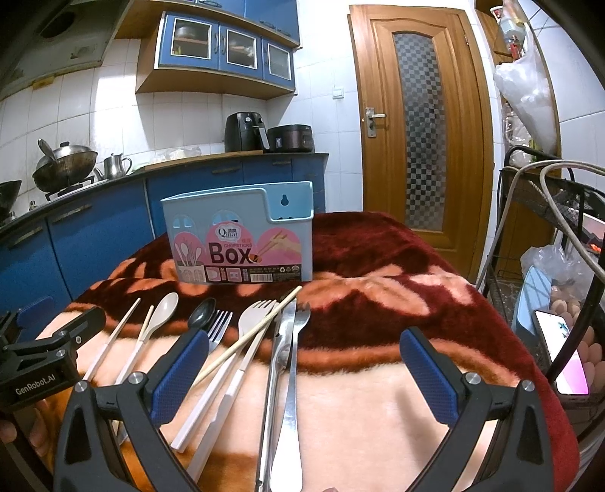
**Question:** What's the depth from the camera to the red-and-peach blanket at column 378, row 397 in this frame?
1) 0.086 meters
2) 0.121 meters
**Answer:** 2

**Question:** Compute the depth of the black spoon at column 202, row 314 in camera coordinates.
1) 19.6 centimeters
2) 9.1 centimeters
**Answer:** 1

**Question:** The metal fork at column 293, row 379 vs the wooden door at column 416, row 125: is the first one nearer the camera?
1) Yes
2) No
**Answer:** 1

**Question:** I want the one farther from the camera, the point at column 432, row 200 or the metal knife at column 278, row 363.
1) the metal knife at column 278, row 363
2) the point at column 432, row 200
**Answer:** 2

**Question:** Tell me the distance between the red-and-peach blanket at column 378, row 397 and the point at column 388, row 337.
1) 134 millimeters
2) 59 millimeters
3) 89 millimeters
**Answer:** 2

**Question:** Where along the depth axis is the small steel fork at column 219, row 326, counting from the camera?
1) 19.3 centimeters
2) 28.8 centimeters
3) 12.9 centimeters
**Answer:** 1

